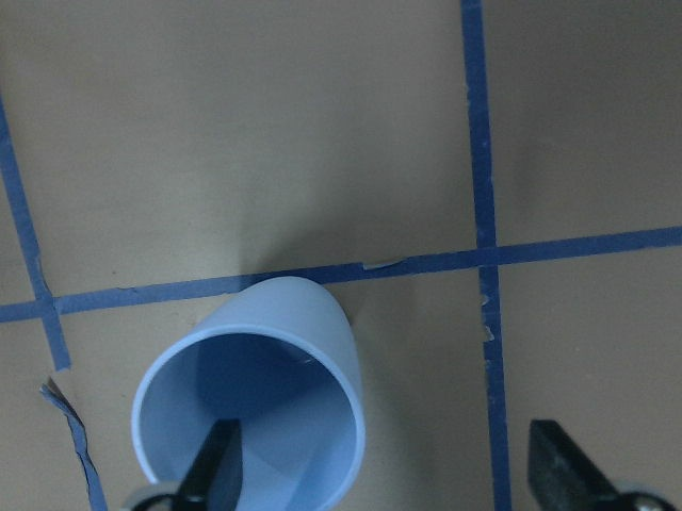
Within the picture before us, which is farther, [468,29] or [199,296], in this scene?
[199,296]

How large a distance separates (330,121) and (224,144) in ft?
0.171

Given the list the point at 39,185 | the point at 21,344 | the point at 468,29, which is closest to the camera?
the point at 468,29

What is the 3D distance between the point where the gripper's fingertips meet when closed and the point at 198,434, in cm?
7.7

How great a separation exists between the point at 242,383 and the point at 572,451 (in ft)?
0.491

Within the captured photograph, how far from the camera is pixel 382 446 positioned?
27.3cm

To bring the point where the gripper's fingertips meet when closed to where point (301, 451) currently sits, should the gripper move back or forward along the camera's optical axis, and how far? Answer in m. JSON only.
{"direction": "forward", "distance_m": 0.046}

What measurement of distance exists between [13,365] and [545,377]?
28.7cm

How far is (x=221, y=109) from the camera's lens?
0.232m

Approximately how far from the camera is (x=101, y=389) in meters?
0.271

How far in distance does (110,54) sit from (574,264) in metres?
0.243

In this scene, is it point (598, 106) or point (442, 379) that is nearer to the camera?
point (598, 106)

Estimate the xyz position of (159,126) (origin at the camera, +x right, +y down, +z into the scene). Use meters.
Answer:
(-0.089, -0.061, 0.235)

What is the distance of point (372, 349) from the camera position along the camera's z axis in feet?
0.848

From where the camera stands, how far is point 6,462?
0.934ft

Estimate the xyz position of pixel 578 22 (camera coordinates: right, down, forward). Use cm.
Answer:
(10.2, -10.2, 21.7)

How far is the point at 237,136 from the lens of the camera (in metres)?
0.234

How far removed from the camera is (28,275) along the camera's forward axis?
256 mm

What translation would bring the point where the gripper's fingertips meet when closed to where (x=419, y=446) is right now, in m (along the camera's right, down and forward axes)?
(0.029, 0.047, 0.111)

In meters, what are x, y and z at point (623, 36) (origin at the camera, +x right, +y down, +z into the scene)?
(0.123, -0.097, 0.217)

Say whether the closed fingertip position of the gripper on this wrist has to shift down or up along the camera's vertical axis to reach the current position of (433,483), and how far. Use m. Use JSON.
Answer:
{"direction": "down", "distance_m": 0.071}

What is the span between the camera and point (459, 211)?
0.239 m

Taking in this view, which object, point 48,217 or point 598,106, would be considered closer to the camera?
point 598,106

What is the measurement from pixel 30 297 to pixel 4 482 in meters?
0.121

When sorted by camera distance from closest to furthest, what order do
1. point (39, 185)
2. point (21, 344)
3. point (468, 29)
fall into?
point (468, 29)
point (39, 185)
point (21, 344)

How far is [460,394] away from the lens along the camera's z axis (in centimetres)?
26.3

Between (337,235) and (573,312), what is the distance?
0.126m
